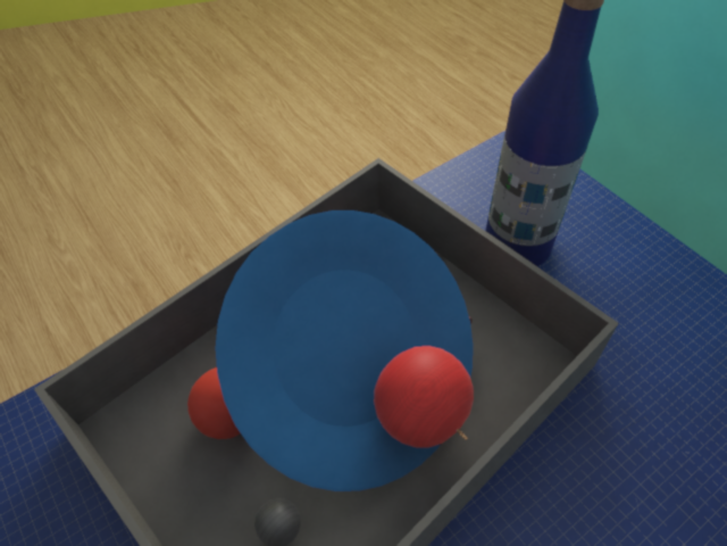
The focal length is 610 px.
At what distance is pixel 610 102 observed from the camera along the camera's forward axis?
2.732ft

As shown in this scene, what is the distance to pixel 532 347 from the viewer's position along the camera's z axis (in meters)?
0.604

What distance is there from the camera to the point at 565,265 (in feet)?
2.193

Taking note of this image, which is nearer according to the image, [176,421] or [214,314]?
[176,421]

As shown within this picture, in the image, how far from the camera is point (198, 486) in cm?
52.9

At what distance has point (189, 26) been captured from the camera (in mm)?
2407

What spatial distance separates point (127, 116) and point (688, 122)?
71.63 inches

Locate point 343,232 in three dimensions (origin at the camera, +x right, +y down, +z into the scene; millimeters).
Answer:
(-17, -35, 536)

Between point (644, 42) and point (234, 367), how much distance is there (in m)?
0.628

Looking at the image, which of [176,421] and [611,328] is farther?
[176,421]

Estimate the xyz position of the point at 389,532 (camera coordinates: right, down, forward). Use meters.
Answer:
(0.021, 0.213, 0.502)

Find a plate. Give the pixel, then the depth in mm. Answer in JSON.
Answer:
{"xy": [333, 344], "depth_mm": 530}

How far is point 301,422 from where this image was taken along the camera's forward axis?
0.506 meters

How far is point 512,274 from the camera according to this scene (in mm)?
599

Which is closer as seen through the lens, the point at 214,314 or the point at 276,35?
the point at 214,314

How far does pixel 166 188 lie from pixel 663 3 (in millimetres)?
1494

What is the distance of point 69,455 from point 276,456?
209 mm

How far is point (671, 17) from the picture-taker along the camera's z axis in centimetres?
70.3
